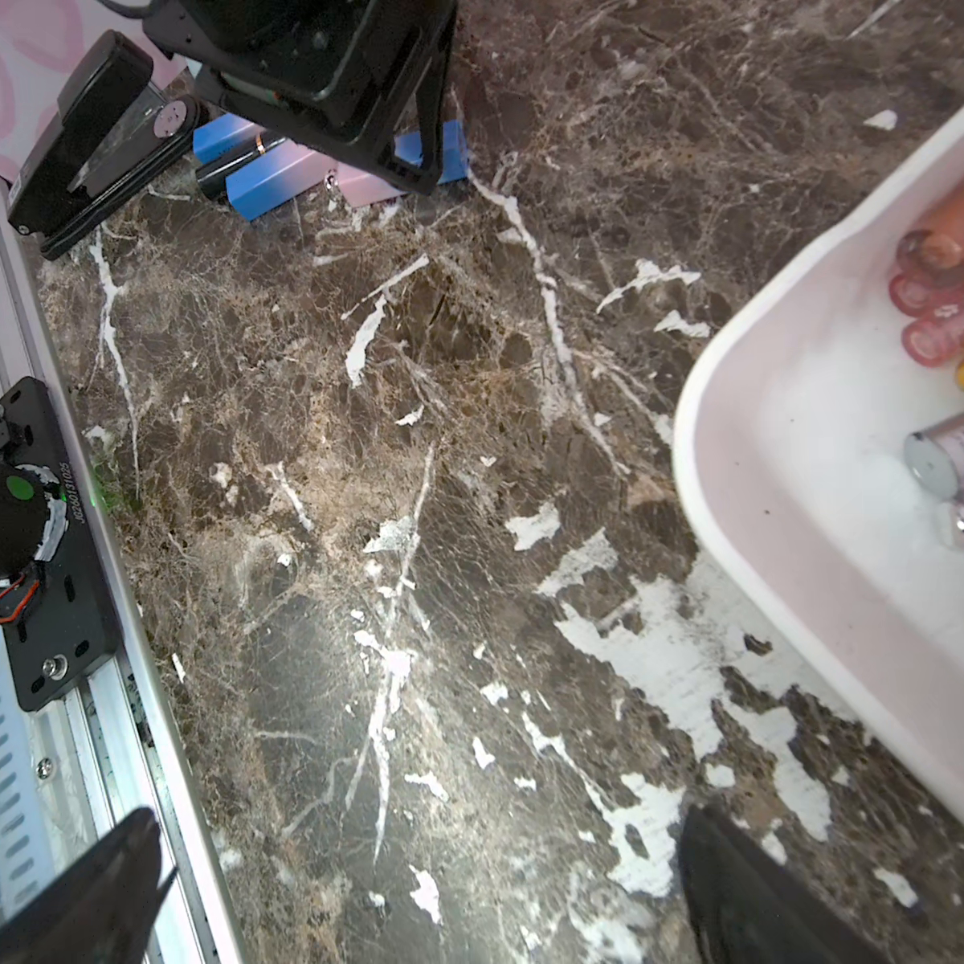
To get the orange-pink bottle at pixel (963, 235) over to the storage box at pixel (807, 393), would it have to go right or left in the image?
left
In the direction the gripper is pointing, would moving 200 millimeters leave the fingertips short of the orange-pink bottle at pixel (963, 235)?
no
To get the storage box at pixel (807, 393) to the orange-pink bottle at pixel (963, 235), which way does it have to go in the frame: down or up?
up
